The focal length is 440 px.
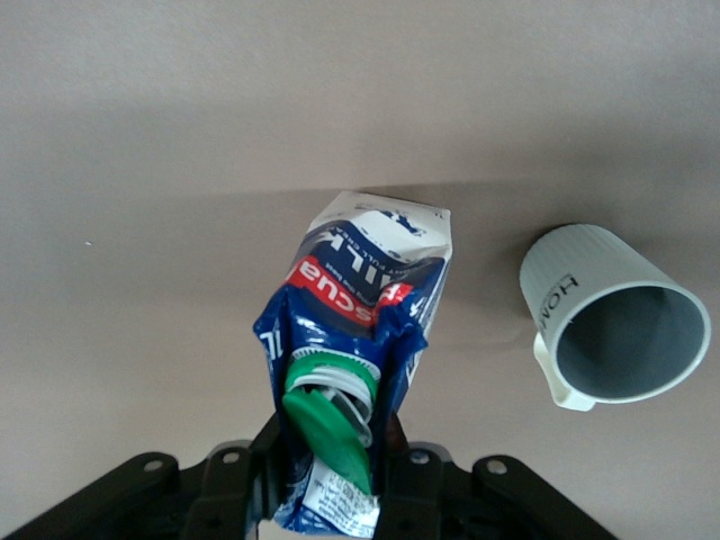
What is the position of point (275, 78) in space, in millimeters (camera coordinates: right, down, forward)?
(-58, -129, 284)

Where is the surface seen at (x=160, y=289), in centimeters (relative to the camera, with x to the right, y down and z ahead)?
(-17.1, 1.3, 36.6)

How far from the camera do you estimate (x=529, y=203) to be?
0.30 m

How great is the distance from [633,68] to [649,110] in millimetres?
29

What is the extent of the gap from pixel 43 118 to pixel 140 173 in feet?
0.25

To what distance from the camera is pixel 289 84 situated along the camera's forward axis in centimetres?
28.5

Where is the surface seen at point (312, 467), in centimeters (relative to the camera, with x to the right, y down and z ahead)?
(-1.6, 5.9, 13.3)

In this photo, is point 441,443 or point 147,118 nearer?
point 147,118

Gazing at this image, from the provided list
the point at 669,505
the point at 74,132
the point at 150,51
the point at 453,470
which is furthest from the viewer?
the point at 669,505

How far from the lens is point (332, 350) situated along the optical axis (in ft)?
0.41

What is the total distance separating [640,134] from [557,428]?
0.26 metres

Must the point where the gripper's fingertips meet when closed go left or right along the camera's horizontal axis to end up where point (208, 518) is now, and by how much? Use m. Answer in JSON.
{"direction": "left", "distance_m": 0.020}

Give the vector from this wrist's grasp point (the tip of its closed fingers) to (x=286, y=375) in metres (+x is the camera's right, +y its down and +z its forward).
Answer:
(-0.012, -0.033, -0.035)

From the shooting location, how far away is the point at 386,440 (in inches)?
5.15

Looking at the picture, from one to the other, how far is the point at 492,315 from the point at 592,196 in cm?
11.3

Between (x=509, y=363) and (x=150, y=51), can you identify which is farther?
(x=509, y=363)

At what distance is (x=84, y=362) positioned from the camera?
16.21 inches

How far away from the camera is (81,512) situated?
9.2 centimetres

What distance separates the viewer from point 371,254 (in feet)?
0.57

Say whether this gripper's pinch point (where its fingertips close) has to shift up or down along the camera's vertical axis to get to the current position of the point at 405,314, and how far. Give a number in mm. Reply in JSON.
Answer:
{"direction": "up", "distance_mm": 50}

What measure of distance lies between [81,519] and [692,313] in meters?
0.28

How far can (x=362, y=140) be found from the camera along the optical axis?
29.6 centimetres

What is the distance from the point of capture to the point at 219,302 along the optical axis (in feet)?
1.20

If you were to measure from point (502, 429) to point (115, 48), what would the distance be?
427mm

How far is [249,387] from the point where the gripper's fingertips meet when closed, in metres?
0.26

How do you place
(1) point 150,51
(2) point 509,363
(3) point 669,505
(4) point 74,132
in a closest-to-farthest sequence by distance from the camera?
(1) point 150,51 < (4) point 74,132 < (2) point 509,363 < (3) point 669,505

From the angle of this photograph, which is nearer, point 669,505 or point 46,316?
point 46,316
